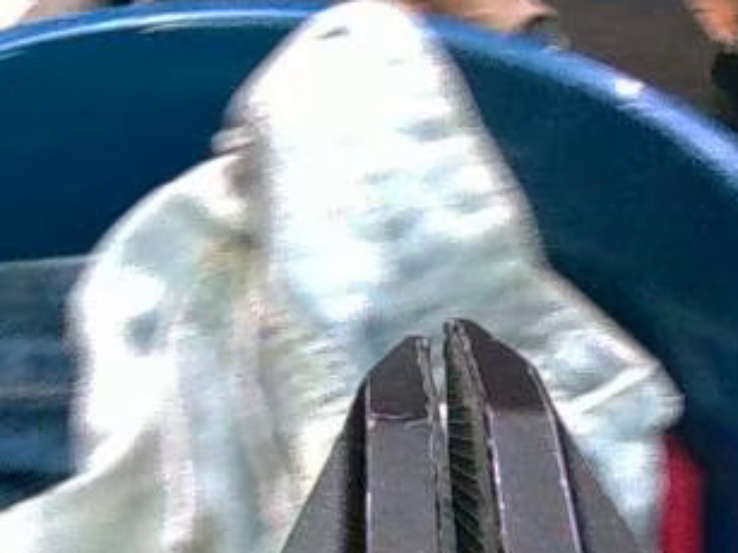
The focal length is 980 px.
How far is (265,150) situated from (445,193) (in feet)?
0.149

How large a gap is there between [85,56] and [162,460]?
13.8 cm

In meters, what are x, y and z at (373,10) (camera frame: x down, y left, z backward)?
(-0.070, -0.001, -0.256)

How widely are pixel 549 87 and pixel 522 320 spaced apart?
0.247ft

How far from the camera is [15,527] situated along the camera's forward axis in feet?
0.638

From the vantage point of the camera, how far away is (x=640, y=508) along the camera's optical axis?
275mm

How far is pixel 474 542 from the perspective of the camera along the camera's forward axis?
7.9cm

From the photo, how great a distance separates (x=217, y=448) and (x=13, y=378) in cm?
9.0

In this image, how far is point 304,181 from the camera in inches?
9.16

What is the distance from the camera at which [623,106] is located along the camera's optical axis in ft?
0.921

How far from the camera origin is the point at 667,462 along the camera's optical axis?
298 mm

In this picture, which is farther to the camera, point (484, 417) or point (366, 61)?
point (366, 61)

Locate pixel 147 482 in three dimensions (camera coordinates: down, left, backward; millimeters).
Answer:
(45, 49, -217)

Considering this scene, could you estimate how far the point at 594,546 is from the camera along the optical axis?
7.8 centimetres

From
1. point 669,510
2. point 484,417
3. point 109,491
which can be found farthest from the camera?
point 669,510

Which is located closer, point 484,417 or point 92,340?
point 484,417

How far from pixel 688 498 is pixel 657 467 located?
1.5 centimetres

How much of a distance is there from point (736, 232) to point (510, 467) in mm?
203

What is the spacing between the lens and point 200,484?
0.765 ft

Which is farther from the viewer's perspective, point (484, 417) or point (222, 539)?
point (222, 539)

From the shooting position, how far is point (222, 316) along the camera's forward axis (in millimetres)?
257

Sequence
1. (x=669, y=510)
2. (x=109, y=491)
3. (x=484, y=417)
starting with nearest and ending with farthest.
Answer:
(x=484, y=417) < (x=109, y=491) < (x=669, y=510)

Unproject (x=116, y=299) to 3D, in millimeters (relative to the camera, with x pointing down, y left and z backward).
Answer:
(6, 64, -247)
